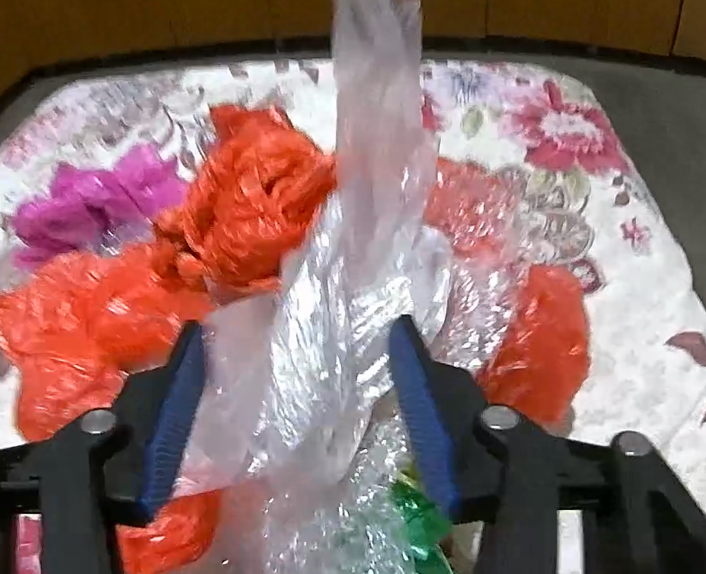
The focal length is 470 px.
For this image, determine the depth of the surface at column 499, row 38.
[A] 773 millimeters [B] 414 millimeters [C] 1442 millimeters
C
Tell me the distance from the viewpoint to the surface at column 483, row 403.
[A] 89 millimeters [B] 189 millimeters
A
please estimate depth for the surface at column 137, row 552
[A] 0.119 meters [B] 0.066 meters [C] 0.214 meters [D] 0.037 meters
A
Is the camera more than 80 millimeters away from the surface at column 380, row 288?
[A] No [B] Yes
B
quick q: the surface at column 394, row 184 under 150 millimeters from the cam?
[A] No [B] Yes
B
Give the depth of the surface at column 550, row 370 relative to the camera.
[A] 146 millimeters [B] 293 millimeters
A
